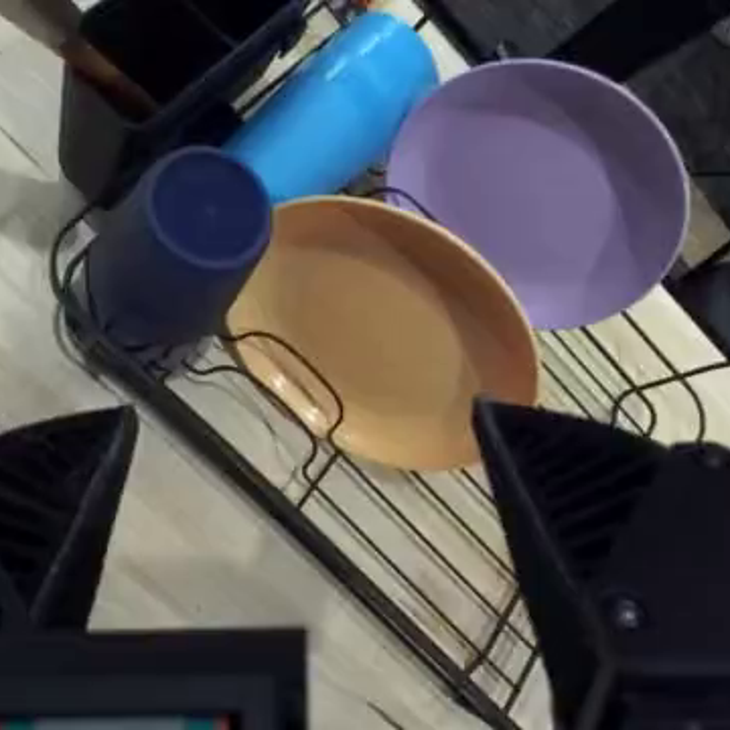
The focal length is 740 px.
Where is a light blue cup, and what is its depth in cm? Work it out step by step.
Position in the image: (327, 102)
Opposite edges: (299, 67), (383, 158)
Apparent span = sqrt((383 - 299)^2 + (158 - 67)^2) = 124 px
Physical span: about 7.1 cm
Distance from the camera = focal length * physical span / apparent span = 740 * 7.1 / 124 = 42.4 cm
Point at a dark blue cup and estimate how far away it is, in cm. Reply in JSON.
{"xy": [181, 242], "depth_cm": 28.0}
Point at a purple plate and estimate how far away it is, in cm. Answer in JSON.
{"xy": [550, 185], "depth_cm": 44.4}
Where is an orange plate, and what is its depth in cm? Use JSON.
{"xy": [386, 335], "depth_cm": 39.6}
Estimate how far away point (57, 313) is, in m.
0.415
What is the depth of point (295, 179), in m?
0.408
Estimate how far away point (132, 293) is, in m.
0.314
